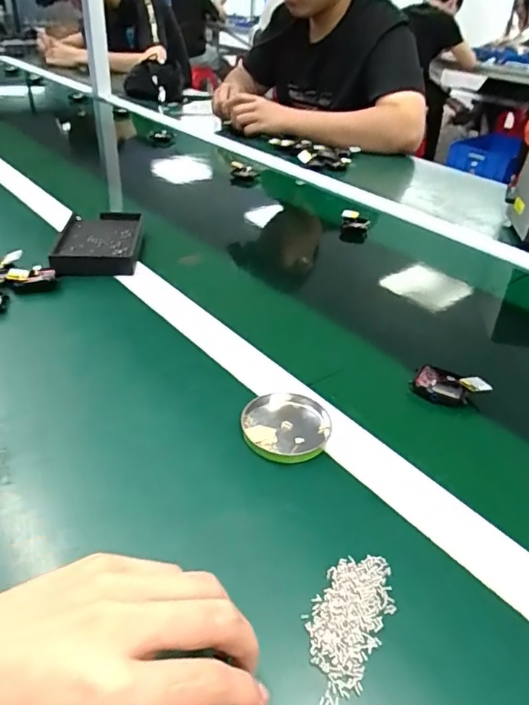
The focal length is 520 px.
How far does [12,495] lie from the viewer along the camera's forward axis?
13.13 inches

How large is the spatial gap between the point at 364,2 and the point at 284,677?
4.293 ft

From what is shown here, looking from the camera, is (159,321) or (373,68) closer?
(159,321)

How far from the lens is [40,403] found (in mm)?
402

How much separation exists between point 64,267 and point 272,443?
0.329 m

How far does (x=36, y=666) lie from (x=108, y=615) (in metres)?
0.029

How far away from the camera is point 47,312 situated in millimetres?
513

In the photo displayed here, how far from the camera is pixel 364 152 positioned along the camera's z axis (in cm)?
107.6

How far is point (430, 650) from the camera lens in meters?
0.270

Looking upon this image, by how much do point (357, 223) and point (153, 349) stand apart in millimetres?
417

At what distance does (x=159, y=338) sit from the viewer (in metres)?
0.477

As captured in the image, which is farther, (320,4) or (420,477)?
(320,4)

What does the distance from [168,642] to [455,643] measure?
0.530ft

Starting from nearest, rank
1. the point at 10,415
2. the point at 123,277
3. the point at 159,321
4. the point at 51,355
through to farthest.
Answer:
the point at 10,415, the point at 51,355, the point at 159,321, the point at 123,277

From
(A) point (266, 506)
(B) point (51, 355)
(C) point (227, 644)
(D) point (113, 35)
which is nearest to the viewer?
(C) point (227, 644)

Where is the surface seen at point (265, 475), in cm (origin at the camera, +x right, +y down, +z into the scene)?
(0.1, 8.4, 35.5)

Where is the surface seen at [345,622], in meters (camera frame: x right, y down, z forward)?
(0.043, 0.143, 0.275)

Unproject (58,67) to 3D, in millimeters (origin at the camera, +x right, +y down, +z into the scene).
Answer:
(-687, -950, 1728)

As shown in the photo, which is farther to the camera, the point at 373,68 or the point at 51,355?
the point at 373,68

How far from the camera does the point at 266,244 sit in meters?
1.472

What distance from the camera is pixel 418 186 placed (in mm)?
1141

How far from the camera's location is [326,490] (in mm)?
349

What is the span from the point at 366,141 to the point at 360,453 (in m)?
0.879
